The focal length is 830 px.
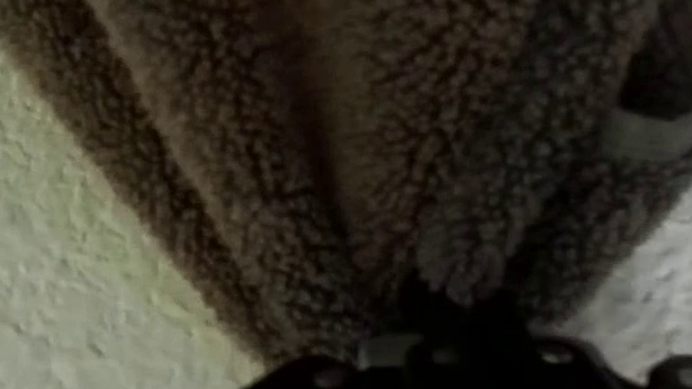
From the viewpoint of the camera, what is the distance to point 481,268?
154 mm

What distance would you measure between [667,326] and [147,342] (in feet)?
0.390

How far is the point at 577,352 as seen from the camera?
0.429 ft

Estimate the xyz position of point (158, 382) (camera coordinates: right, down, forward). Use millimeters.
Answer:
(-44, 44, 188)

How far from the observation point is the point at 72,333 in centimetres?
19.4

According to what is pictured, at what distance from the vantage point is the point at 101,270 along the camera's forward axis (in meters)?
0.201

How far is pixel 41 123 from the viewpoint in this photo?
22.2cm

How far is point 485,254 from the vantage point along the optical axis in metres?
0.154

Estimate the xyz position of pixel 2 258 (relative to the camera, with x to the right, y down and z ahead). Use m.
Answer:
(-0.087, 0.016, 0.205)

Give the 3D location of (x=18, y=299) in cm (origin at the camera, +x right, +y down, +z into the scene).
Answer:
(-8.0, 2.6, 19.8)

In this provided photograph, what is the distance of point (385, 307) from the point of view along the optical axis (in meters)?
0.165

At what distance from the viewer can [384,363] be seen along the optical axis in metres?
0.133

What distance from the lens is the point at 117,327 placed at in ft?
0.636
